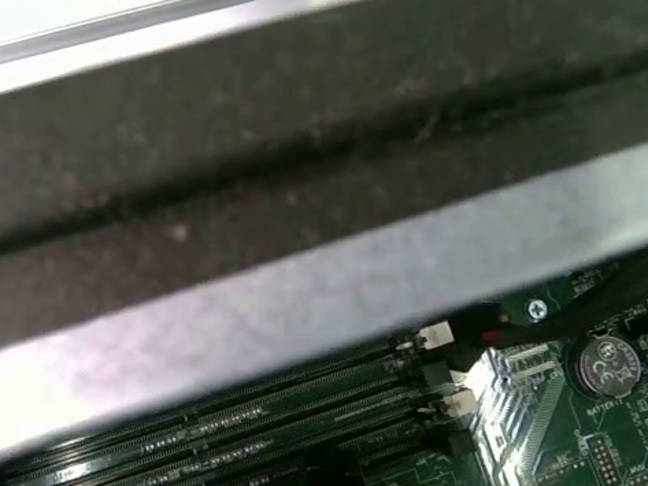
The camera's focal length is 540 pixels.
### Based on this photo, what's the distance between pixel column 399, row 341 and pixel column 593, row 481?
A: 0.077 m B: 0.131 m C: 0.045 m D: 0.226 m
A

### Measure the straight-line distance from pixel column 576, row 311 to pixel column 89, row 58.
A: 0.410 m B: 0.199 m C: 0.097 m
B

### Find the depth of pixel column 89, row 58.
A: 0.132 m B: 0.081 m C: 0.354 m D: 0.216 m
D

